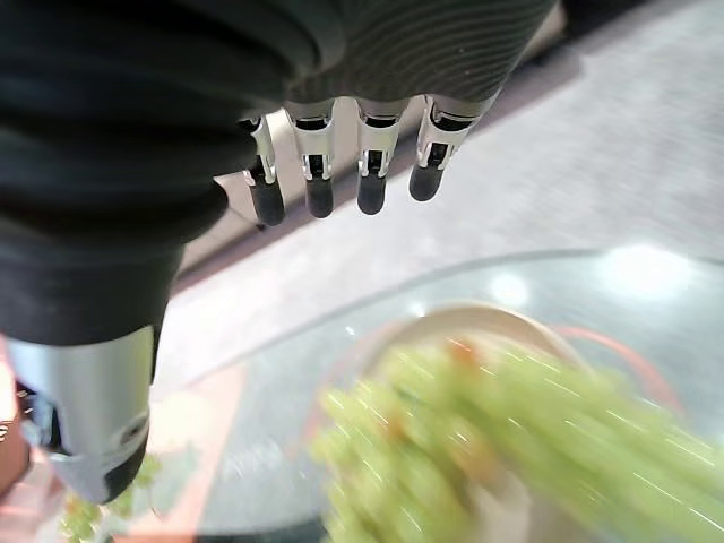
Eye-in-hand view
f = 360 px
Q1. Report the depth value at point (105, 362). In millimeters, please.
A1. 68 millimeters

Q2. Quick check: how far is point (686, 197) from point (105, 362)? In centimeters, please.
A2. 88.6 centimeters

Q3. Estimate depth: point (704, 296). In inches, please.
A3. 8.9 inches

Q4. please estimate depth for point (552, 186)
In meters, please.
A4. 0.832 meters

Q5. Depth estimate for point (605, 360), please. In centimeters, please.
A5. 23.9 centimeters

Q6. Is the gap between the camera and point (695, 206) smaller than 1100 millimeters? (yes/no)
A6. yes

